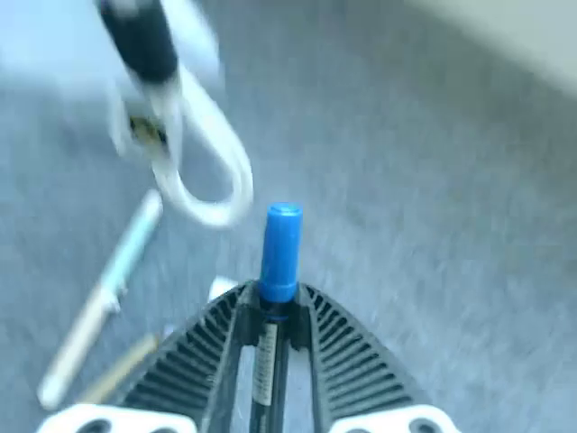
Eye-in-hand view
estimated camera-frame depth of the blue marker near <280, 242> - 117 millimetres
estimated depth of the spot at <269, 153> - 312 millimetres
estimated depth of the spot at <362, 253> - 294 millimetres
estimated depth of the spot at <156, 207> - 288 millimetres
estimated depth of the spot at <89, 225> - 280 millimetres
